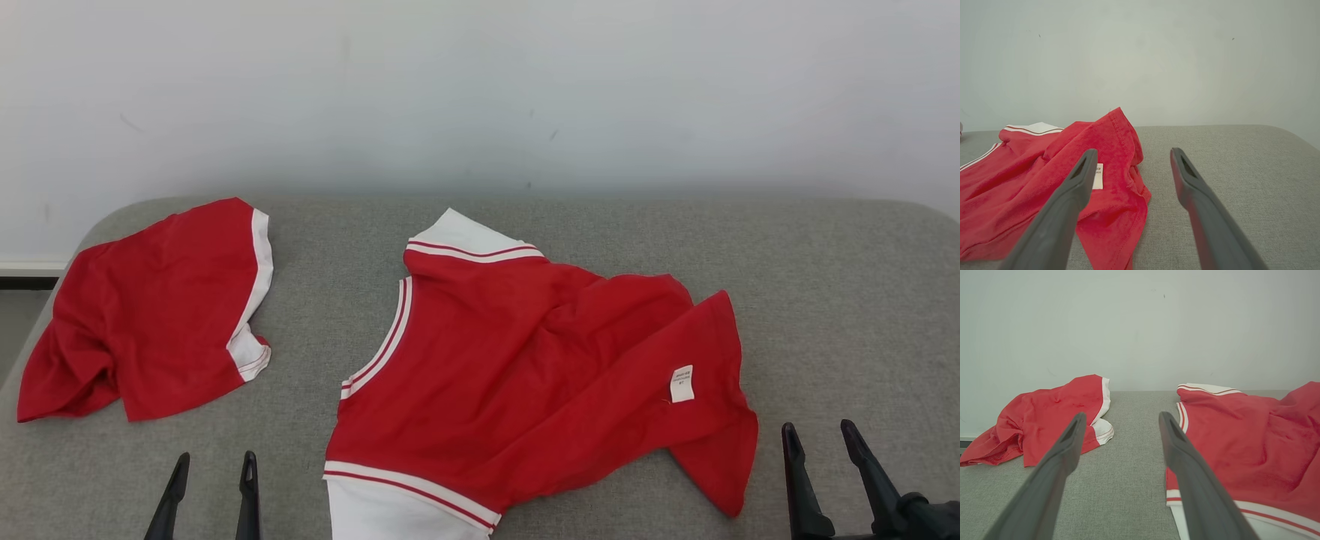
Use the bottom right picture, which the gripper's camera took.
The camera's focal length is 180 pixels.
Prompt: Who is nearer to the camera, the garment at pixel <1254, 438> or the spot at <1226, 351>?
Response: The garment at pixel <1254, 438>

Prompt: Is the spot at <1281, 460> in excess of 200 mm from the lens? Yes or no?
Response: Yes

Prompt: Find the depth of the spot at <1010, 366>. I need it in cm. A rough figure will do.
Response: 61 cm

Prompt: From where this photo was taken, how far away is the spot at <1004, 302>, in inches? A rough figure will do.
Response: 21 in

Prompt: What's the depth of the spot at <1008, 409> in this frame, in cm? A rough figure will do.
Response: 34 cm

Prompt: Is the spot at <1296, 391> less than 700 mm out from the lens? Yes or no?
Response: Yes

